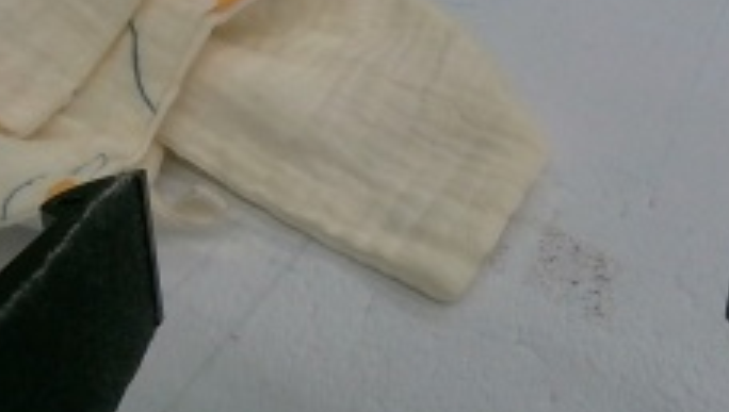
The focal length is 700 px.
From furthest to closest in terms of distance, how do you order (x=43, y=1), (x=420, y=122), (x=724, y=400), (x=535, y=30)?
1. (x=535, y=30)
2. (x=420, y=122)
3. (x=43, y=1)
4. (x=724, y=400)

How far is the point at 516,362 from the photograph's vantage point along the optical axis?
0.17m

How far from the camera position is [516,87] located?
233 millimetres

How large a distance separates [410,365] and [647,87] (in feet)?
0.44

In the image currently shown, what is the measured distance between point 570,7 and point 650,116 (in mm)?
63

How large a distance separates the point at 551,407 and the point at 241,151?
10.9 centimetres

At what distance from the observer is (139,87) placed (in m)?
0.18

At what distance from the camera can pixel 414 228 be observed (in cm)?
19.2

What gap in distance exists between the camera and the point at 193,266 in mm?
182

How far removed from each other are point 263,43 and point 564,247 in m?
0.11

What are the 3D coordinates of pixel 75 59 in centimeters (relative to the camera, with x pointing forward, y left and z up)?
(18.2, 7.6, 3.9)

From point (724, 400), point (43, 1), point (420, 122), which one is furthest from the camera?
point (420, 122)

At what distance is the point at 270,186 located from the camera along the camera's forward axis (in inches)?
7.81

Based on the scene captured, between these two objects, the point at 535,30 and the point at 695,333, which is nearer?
the point at 695,333

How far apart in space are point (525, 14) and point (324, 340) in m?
0.16

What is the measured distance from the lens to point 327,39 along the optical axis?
21.3cm

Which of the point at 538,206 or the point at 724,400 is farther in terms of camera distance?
the point at 538,206

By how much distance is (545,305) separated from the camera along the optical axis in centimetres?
17.7

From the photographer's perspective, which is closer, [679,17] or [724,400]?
[724,400]

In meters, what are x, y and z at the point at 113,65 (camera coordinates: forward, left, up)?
(0.185, 0.067, 0.038)

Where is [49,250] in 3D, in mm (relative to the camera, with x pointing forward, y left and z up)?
(71, 32, -4)

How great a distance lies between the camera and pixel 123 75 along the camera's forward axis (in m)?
0.18
